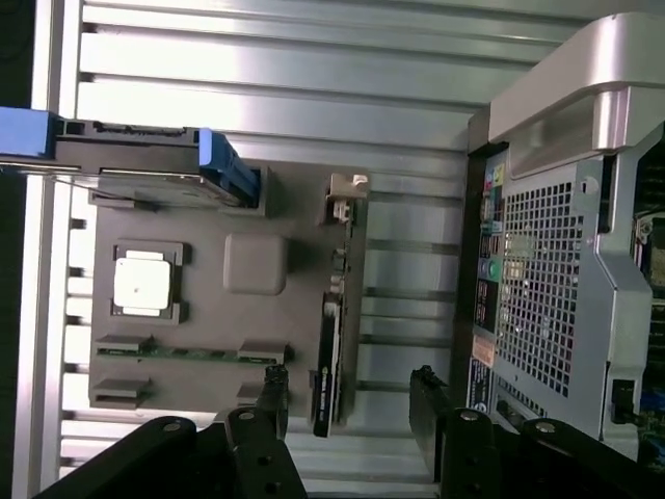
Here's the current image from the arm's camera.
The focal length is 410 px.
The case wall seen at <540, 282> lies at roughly 24 centimeters from the camera.
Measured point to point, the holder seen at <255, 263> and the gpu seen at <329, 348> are 9 centimeters apart.
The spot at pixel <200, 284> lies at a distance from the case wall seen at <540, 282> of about 25 centimeters.
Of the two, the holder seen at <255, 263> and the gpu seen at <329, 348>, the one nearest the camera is the holder.
